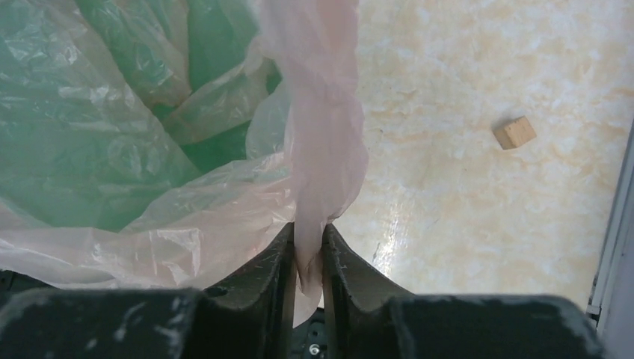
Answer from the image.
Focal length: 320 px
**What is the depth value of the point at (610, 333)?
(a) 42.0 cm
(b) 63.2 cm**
a

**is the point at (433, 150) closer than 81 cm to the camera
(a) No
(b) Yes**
b

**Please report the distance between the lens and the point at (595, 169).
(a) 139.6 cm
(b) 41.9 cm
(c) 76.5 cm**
b

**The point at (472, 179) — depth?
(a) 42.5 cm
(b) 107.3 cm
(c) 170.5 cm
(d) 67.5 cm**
a

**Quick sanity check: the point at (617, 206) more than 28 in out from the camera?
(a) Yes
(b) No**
b

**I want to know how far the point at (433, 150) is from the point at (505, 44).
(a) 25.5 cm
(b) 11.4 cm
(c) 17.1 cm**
c

